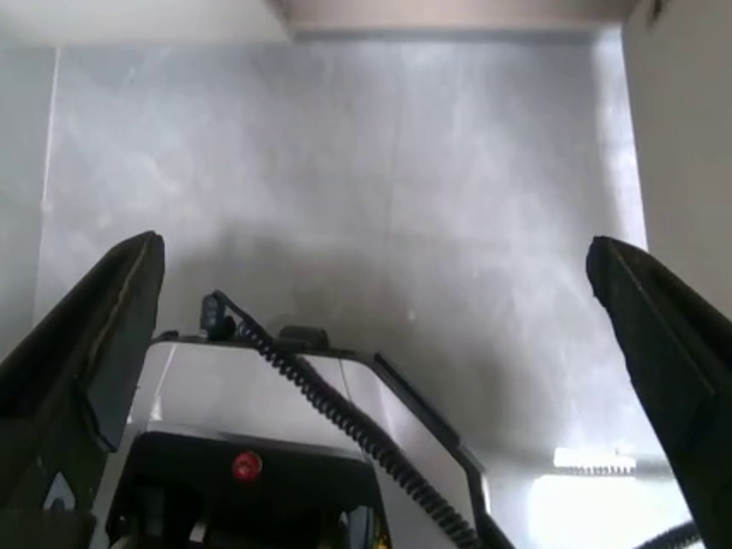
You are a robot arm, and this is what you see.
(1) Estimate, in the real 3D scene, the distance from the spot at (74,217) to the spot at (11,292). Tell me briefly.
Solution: My estimate is 145 millimeters.
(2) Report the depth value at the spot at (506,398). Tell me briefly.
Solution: Its depth is about 739 millimeters.
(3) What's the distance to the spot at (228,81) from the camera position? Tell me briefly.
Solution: The camera is 808 millimeters from the spot at (228,81).
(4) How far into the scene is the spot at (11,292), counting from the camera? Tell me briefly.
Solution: Close to 813 millimeters.
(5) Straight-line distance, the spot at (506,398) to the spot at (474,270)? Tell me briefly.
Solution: Around 172 millimeters.
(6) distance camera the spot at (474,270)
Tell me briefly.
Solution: Around 750 millimeters.
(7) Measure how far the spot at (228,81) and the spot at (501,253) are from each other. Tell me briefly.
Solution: About 460 millimeters.
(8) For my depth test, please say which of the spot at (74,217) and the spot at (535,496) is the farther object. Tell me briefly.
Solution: the spot at (74,217)
